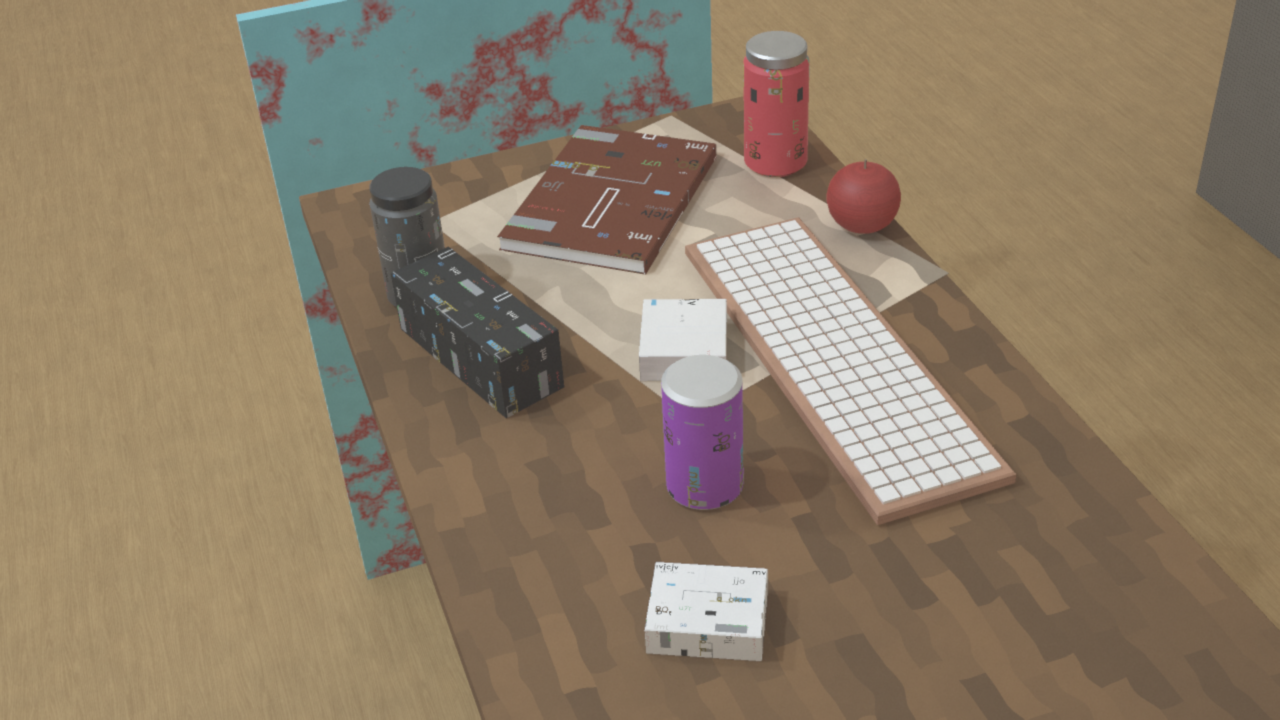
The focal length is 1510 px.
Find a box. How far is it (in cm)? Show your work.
Location: (680, 333)
Endpoints: (640, 340), (726, 340)
Size in the image = 726 - 640 = 86 px
True size ≈ 8.1 cm
Depth = focal length * true size / size in the image = 1510 * 8.1 / 86 = 142.2 cm
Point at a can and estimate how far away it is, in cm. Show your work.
Location: (703, 431)
Endpoints: (701, 355), (701, 509)
Size in the image = 509 - 355 = 154 px
True size ≈ 13.2 cm
Depth = focal length * true size / size in the image = 1510 * 13.2 / 154 = 129.4 cm
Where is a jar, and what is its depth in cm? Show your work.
Location: (776, 103)
Endpoints: (776, 31), (776, 176)
Size in the image = 176 - 31 = 145 px
True size ≈ 15.8 cm
Depth = focal length * true size / size in the image = 1510 * 15.8 / 145 = 164.5 cm
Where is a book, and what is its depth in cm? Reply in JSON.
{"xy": [609, 199], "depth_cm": 163.8}
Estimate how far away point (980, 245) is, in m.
3.051
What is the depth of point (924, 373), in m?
1.386
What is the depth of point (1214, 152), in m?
3.065
